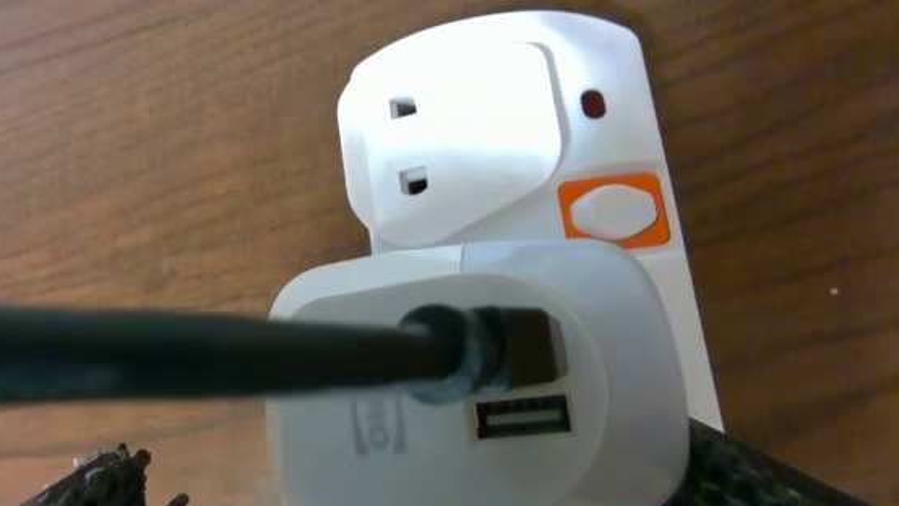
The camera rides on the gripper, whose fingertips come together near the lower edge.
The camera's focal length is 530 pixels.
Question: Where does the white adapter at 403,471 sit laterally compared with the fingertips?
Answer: 4 mm right

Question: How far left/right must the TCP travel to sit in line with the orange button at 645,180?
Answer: 55 mm right

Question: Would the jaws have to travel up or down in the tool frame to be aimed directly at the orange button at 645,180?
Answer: up

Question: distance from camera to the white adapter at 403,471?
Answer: 79 mm

